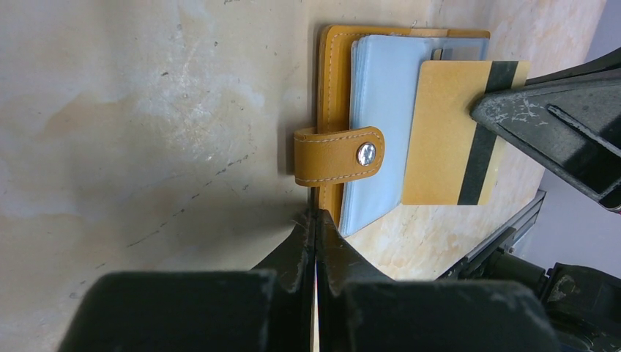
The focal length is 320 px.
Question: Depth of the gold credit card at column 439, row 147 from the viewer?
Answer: The picture puts the gold credit card at column 439, row 147 at a depth of 174 millimetres.

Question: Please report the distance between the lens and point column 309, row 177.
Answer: By my estimate, point column 309, row 177 is 126 millimetres from the camera.

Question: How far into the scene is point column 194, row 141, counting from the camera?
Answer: Looking through the camera, point column 194, row 141 is about 103 millimetres away.

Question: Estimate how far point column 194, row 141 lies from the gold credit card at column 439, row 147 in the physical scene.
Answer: The actual distance between the gold credit card at column 439, row 147 and point column 194, row 141 is close to 130 millimetres.

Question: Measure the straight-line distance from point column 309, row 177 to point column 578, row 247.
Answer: The segment joining point column 309, row 177 and point column 578, row 247 has a length of 732 millimetres.

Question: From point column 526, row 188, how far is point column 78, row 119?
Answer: The direct distance between point column 526, row 188 and point column 78, row 119 works out to 590 millimetres.

